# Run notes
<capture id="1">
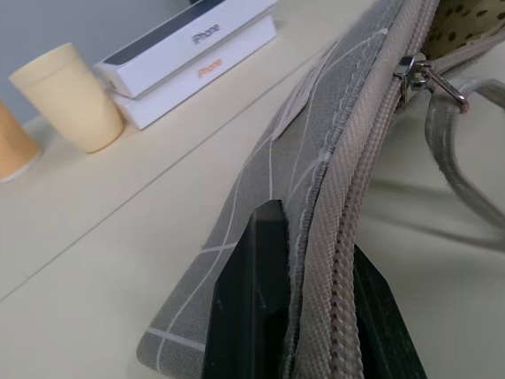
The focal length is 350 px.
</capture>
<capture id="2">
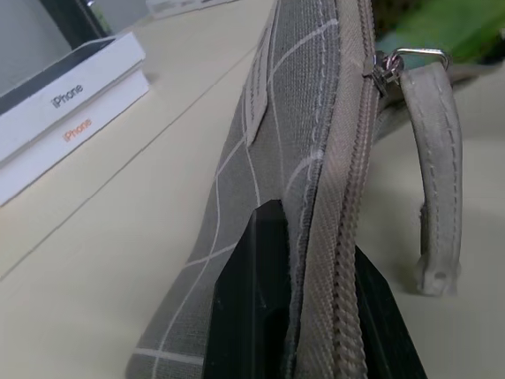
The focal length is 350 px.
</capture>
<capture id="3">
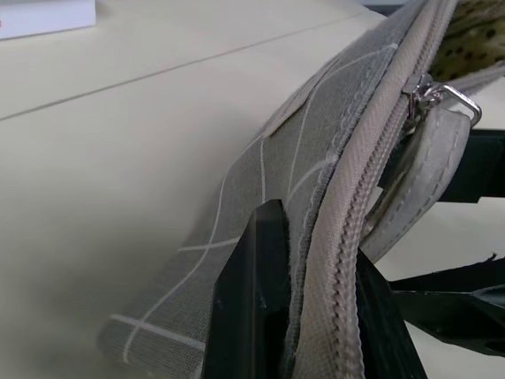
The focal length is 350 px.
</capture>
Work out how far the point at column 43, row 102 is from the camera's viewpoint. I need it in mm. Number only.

217

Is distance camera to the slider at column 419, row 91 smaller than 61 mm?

no

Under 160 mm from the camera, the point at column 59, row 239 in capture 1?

no

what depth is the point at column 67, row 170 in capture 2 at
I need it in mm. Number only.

295

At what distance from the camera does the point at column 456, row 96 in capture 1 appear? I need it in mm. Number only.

77

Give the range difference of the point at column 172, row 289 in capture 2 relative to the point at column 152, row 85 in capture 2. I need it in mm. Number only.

-224

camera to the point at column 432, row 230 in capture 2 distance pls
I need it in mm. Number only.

91

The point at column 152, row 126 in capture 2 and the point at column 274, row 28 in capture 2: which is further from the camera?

point at column 152, row 126 in capture 2

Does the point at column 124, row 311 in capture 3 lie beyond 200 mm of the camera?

no

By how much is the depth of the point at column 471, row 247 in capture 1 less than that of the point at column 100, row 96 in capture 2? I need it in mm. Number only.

209

